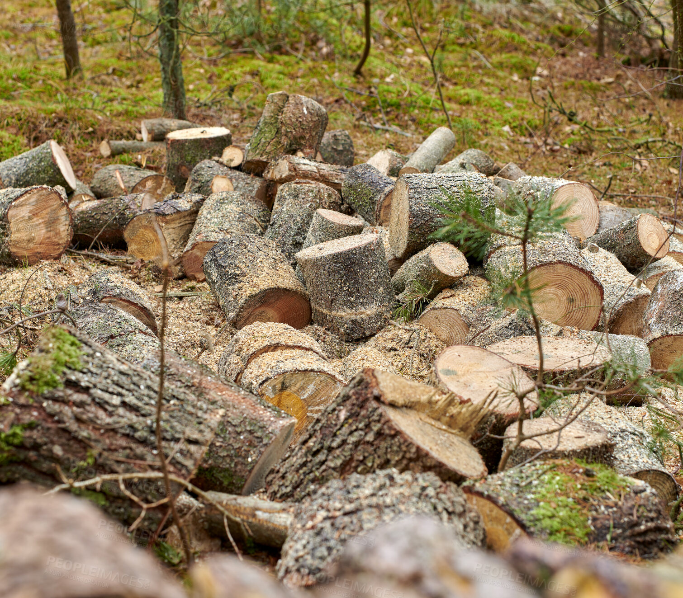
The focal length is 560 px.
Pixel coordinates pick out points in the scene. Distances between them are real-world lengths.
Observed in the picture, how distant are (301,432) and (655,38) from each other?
8591 mm

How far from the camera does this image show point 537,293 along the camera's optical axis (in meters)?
3.44

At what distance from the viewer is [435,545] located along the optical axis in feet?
3.32

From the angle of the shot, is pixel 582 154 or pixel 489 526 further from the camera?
pixel 582 154

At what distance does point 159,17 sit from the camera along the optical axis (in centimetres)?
611

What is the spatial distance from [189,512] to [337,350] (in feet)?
5.71

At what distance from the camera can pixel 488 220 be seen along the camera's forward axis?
75.7 inches

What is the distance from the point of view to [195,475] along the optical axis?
209 cm

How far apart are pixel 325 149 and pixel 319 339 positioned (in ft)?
10.0

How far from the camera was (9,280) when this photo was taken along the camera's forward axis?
393cm

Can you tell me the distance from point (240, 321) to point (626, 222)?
3001 millimetres

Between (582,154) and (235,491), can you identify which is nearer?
(235,491)

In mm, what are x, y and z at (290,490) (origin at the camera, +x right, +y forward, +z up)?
(-192, 2107, -722)

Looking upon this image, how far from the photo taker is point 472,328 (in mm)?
3471

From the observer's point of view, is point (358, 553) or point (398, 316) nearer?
point (358, 553)

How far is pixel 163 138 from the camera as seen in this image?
676cm

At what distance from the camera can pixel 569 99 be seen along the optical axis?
363 inches

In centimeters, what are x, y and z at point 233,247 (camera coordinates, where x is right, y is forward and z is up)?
(-76, 394, 36)

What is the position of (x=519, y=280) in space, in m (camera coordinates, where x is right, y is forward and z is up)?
(0.66, 2.07, 0.07)

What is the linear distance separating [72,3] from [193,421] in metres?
11.9

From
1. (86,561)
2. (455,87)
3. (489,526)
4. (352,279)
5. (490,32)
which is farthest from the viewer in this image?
(490,32)

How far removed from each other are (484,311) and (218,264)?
183 cm

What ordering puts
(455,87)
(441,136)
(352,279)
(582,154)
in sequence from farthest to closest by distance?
(455,87)
(582,154)
(441,136)
(352,279)
